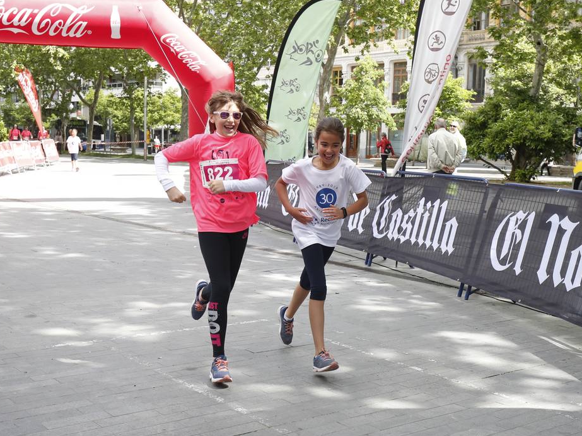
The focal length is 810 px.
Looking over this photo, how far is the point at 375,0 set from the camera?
30.4m

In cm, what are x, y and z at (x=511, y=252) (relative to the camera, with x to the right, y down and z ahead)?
(209, 33, 758)

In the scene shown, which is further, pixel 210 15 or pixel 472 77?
pixel 472 77

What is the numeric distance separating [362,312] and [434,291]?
147cm

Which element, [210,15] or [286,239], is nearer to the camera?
[286,239]

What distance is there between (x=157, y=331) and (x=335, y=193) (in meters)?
2.03

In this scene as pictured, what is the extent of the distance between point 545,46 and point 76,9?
17415 mm

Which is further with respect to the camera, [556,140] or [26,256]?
[556,140]

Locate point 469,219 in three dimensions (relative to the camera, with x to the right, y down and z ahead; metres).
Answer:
(1.85, 0.02, 8.32)

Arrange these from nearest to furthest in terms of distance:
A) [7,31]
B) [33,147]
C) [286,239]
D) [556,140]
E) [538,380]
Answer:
[538,380] → [286,239] → [7,31] → [556,140] → [33,147]

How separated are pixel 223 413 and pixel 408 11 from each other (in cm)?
2941

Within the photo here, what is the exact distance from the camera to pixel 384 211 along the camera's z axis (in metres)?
10.1

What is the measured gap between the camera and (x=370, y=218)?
34.3 ft

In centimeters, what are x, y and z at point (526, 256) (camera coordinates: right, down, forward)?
(215, 35, 734)

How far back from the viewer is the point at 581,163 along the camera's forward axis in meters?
17.4

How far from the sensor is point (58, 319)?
6.98m

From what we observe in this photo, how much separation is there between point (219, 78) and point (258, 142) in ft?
39.6

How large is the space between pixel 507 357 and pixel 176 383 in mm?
2552

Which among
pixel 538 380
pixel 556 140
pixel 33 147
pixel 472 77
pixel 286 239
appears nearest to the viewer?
pixel 538 380

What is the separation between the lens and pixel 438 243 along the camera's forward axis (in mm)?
8844

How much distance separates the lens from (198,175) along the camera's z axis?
17.9 ft

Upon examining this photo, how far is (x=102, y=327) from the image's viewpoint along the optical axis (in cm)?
676

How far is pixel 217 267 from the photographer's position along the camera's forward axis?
5344 mm
